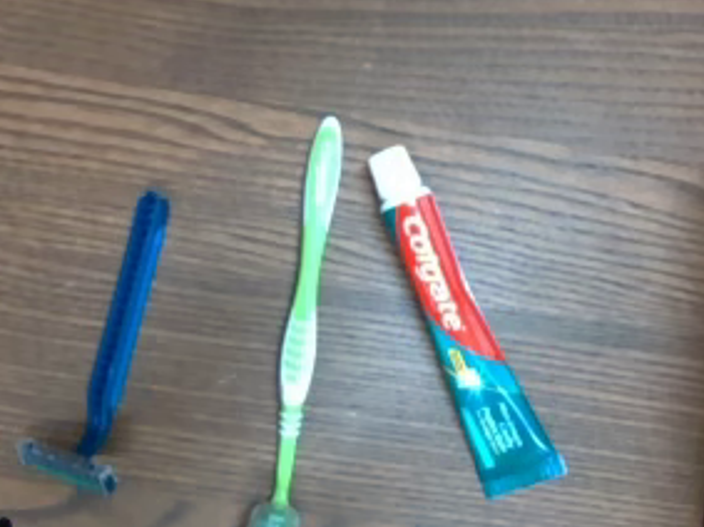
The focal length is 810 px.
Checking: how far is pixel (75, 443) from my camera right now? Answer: 32 centimetres
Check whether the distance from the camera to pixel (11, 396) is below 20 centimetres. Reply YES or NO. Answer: NO
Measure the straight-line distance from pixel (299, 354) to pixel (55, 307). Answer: 10 centimetres
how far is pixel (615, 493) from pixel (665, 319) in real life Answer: 8 centimetres
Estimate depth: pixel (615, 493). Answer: 33 centimetres
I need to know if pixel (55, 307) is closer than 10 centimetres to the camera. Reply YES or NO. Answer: NO
